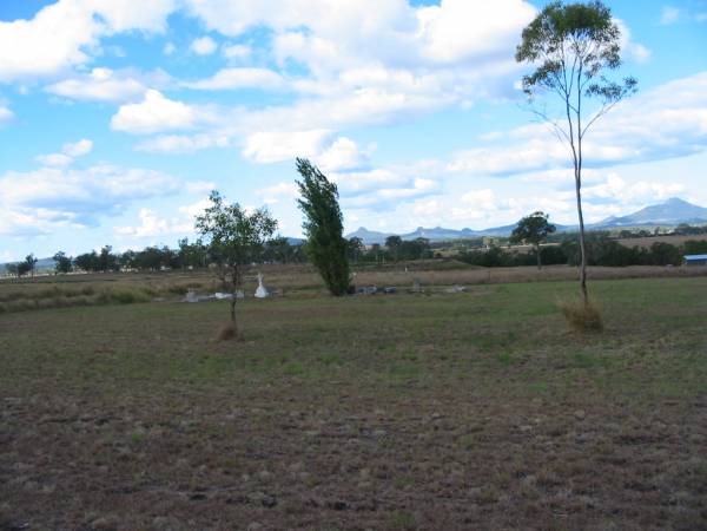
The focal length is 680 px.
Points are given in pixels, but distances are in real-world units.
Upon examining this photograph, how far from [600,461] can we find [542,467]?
722 mm

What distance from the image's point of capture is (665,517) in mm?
5770

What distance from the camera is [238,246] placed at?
79.9 feet

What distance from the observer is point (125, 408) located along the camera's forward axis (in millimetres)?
11680

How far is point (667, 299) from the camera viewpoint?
1282 inches

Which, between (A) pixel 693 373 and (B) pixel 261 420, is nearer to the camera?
(B) pixel 261 420

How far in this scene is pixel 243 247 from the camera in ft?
80.2

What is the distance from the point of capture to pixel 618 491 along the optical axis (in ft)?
21.4

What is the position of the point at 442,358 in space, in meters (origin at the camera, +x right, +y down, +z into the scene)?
(2.28, 2.37, 17.47)

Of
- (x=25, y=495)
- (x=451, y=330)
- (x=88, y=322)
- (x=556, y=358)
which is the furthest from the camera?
(x=88, y=322)

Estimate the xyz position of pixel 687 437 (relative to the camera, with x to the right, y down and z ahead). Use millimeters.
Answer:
(4134, 2122, 8453)

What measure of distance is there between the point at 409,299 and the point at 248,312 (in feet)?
35.6

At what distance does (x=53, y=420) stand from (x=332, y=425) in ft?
14.7

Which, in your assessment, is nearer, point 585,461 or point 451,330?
point 585,461

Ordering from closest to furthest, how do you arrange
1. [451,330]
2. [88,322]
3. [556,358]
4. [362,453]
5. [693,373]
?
[362,453]
[693,373]
[556,358]
[451,330]
[88,322]

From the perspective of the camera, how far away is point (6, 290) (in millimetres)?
56406

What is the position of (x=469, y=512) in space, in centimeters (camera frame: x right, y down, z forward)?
(103, 219, 606)

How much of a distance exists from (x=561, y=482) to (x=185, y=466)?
4.17 m

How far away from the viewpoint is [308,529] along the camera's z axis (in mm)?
5754

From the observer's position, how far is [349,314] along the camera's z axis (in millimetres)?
33000

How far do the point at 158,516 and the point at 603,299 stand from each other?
105 feet

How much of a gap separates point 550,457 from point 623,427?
1.85 meters

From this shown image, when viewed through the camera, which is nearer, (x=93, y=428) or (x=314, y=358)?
(x=93, y=428)
